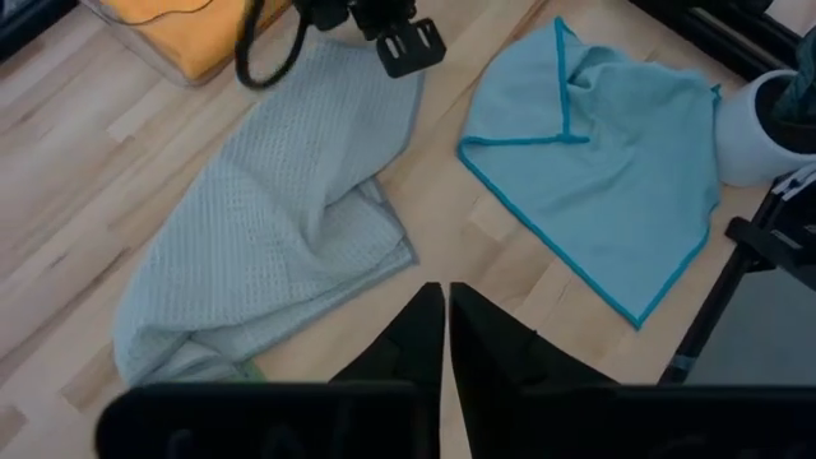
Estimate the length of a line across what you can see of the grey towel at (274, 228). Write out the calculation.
Real span ≈ 19.3 cm
Edge pixels: (202, 169), (356, 294)
Span in pixels = √((356 − 202)² + (294 − 169)²) = 198 px
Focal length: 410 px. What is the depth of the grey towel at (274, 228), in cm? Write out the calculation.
Depth = focal length × real span ÷ span in pixels = 410 × 19.3 ÷ 198 = 40.0 cm
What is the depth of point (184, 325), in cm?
35.3
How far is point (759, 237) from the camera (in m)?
0.435
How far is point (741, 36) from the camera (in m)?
0.492
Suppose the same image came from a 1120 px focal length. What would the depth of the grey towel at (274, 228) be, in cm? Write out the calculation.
Depth = focal length × real span ÷ span in pixels = 1120 × 19.3 ÷ 198 = 109.2 cm
